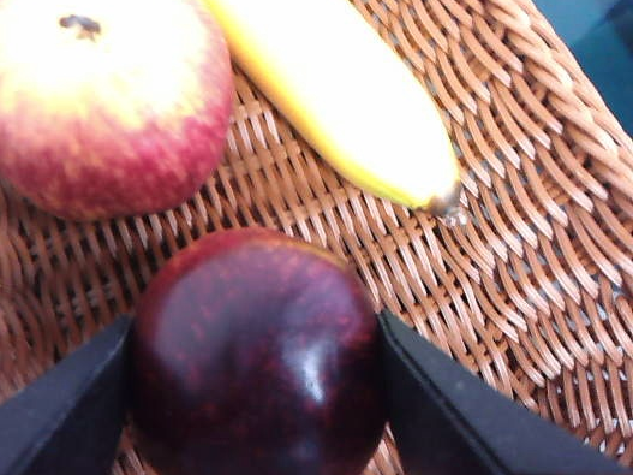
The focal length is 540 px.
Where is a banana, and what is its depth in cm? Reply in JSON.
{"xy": [309, 53], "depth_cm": 15.8}
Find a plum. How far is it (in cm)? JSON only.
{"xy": [260, 357], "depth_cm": 9.3}
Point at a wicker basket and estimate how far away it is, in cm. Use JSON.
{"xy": [537, 149], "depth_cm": 15.3}
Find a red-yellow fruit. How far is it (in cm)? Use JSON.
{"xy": [94, 77], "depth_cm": 12.4}
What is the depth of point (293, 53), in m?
0.160
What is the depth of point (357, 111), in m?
0.153
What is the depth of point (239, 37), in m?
0.165
